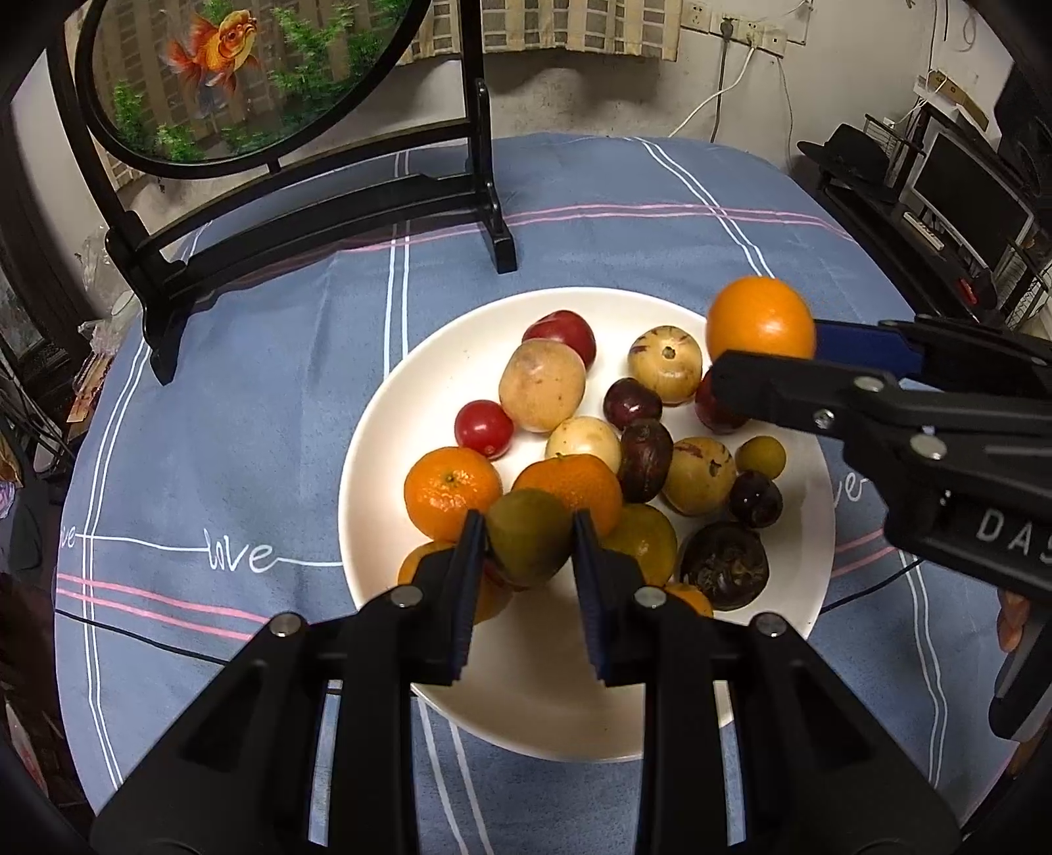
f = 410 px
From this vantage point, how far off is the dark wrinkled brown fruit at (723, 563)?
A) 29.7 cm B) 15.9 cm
B
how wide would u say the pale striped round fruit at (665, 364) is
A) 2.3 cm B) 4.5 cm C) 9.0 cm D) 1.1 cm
B
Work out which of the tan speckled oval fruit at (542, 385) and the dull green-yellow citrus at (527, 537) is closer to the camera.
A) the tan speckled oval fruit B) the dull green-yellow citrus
B
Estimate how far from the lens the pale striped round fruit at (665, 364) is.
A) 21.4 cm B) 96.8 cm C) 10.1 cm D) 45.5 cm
A
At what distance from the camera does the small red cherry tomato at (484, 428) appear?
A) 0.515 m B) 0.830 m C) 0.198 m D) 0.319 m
C
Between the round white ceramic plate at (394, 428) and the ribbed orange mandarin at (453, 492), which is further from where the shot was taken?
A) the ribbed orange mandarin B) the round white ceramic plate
B
